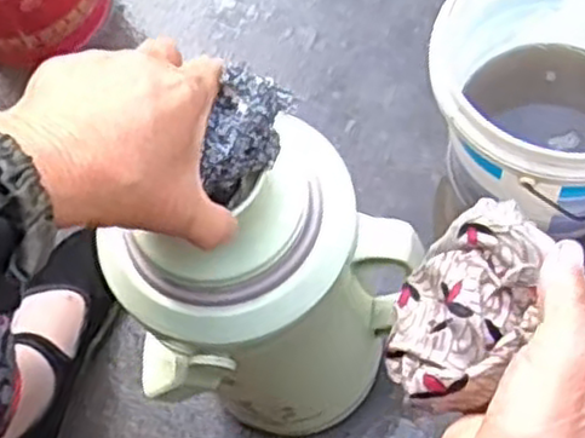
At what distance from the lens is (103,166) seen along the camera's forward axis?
1.116 feet

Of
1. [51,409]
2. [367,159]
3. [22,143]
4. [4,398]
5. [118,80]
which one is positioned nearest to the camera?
[22,143]

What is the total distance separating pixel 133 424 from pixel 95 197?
18.73 inches

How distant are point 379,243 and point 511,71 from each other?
1.191ft

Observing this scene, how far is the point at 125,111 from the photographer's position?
356 mm

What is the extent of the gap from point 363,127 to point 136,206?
1.715 ft

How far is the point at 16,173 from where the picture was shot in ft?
1.009

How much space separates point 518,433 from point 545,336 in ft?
0.127

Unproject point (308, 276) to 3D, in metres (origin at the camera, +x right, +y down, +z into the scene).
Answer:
(0.009, 0.032, 0.467)

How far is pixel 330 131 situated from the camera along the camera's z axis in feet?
2.832

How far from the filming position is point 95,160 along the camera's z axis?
33.8 cm

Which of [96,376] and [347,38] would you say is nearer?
[96,376]

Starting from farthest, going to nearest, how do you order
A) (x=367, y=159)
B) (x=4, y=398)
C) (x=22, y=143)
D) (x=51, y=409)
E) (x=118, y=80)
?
(x=367, y=159)
(x=51, y=409)
(x=4, y=398)
(x=118, y=80)
(x=22, y=143)

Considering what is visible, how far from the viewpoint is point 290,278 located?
1.529ft

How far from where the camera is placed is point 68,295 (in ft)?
2.517

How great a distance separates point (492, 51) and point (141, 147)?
0.512 m

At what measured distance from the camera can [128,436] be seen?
2.519 ft

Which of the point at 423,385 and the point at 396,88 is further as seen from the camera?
the point at 396,88

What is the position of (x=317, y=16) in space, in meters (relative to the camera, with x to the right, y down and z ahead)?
(0.028, -0.219, 0.911)

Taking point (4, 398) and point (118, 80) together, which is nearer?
point (118, 80)

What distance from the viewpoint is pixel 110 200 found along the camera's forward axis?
345 millimetres

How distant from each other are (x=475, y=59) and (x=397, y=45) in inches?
4.72

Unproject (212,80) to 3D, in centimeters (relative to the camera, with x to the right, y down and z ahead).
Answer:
(-3.6, -6.4, 39.8)
